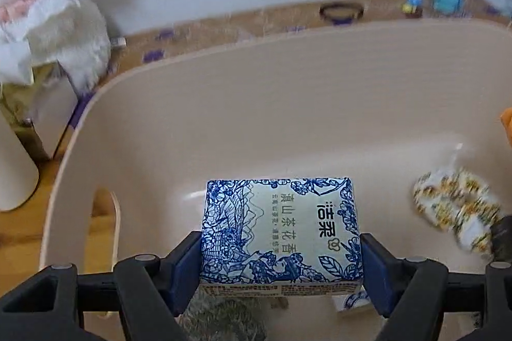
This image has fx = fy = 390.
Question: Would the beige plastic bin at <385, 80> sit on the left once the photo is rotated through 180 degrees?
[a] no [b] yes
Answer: b

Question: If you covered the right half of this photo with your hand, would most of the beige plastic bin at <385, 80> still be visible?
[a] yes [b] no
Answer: b

